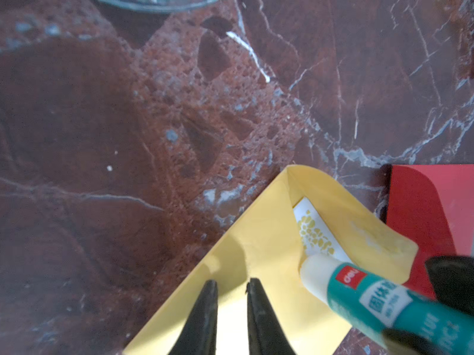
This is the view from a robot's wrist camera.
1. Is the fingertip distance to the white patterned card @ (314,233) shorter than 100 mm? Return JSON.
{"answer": true}
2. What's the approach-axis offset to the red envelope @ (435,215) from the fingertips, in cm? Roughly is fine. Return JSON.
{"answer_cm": 3}
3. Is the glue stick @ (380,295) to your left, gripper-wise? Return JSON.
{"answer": false}
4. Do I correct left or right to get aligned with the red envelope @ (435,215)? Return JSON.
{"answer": "right"}
